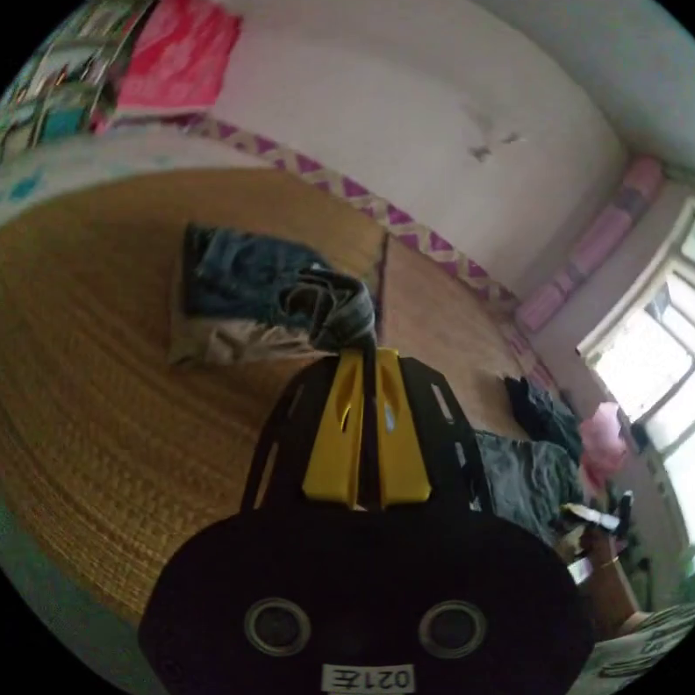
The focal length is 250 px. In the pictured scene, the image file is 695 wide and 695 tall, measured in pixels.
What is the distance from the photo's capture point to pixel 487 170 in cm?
141.5

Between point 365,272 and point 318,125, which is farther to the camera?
point 318,125

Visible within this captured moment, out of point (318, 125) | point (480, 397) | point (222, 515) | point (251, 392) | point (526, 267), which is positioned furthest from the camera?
point (526, 267)

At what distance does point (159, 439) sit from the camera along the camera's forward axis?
0.879 feet

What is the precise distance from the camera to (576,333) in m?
1.428

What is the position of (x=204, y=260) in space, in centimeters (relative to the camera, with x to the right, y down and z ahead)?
(-25.4, -15.0, 38.2)

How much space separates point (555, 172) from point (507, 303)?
131.5 cm

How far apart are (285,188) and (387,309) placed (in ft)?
3.430

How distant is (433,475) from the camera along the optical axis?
0.062 m

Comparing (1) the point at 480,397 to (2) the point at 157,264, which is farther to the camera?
(1) the point at 480,397

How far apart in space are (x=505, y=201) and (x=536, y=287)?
881 millimetres

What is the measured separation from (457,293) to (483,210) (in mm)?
820

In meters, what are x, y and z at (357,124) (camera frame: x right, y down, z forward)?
(0.026, -1.612, 1.361)

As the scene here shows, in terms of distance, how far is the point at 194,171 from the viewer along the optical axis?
2.885 feet

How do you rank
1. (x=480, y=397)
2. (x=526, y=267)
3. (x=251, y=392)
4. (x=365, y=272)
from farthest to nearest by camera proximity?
1. (x=526, y=267)
2. (x=365, y=272)
3. (x=480, y=397)
4. (x=251, y=392)

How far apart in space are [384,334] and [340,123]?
172.9 centimetres

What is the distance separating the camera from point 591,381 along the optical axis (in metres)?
1.192

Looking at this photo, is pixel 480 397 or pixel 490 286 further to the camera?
pixel 490 286

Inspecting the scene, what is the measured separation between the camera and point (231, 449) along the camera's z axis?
12.38 inches

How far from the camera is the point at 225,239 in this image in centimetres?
47.4

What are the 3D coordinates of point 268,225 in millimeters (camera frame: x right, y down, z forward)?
(-298, -444, 834)

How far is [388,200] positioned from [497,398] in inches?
63.91

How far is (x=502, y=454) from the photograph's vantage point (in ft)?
1.863
